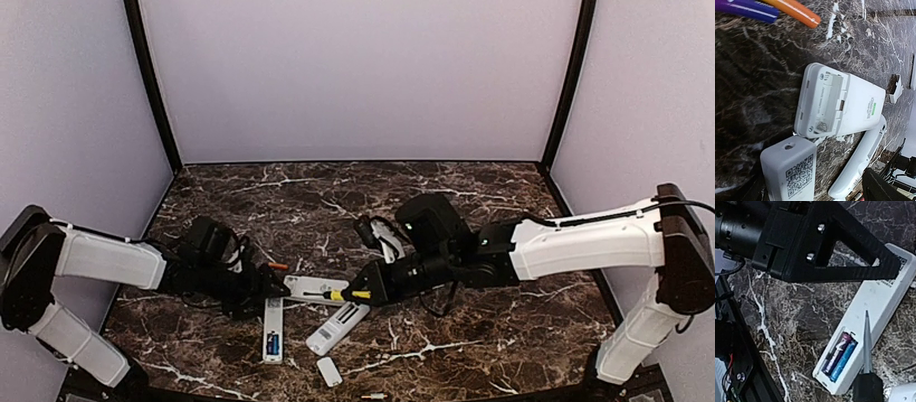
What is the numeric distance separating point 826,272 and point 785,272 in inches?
1.12

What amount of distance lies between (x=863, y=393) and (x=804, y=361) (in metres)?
0.232

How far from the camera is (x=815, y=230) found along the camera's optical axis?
192 millimetres

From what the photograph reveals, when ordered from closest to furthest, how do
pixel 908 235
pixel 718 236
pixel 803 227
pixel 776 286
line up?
pixel 803 227 → pixel 718 236 → pixel 908 235 → pixel 776 286

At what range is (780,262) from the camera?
0.195 meters

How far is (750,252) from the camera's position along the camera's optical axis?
9.21 inches

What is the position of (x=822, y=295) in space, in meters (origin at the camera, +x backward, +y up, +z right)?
(-0.345, 0.007, 0.009)

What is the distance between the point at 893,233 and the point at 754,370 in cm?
26.8

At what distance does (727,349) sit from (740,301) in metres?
0.100

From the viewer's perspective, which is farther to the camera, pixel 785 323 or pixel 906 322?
pixel 785 323

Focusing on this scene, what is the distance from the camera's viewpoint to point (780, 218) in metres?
0.197

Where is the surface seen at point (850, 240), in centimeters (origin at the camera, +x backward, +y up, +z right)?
(-20.6, 4.4, 2.4)

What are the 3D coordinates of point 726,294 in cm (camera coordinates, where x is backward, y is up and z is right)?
(-55.0, 1.6, -17.3)

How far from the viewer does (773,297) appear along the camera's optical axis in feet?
1.418

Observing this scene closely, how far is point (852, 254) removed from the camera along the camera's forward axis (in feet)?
1.068

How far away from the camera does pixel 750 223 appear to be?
22.5 cm

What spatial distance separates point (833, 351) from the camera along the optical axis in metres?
0.275

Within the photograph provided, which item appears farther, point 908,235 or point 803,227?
point 908,235

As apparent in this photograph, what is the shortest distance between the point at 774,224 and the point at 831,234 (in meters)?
0.041

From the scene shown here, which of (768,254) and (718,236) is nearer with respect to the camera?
(768,254)

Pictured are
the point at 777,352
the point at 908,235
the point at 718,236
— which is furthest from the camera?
the point at 777,352

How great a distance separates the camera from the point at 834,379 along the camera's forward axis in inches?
10.40

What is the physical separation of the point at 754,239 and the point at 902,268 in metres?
0.126
